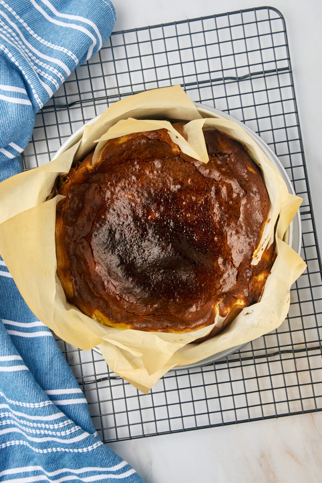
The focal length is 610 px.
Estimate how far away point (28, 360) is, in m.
0.623
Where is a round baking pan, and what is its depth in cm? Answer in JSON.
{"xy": [289, 237], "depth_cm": 54.8}
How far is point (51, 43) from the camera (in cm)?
60.4
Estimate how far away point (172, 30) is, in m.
0.626
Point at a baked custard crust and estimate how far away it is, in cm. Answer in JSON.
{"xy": [162, 233], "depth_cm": 56.0}
